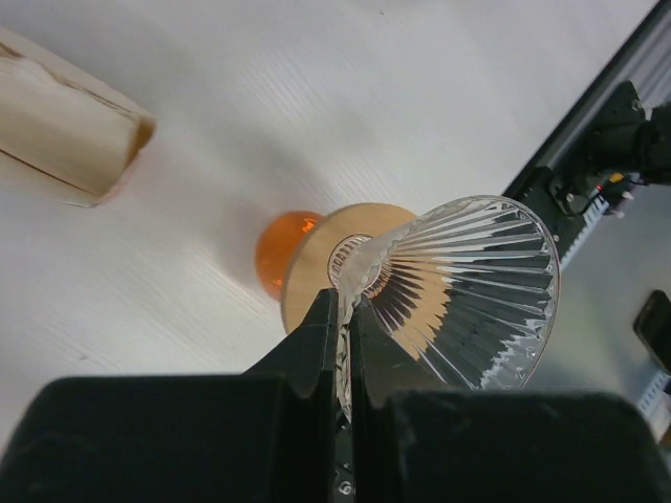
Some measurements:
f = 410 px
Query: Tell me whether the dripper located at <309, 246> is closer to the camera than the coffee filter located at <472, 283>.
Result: no
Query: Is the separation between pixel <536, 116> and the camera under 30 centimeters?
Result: no
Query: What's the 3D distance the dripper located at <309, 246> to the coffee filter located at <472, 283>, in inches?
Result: 3.7 inches
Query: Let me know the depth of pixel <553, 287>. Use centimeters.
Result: 17.5 centimeters
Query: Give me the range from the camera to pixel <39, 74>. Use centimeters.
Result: 19.7 centimeters
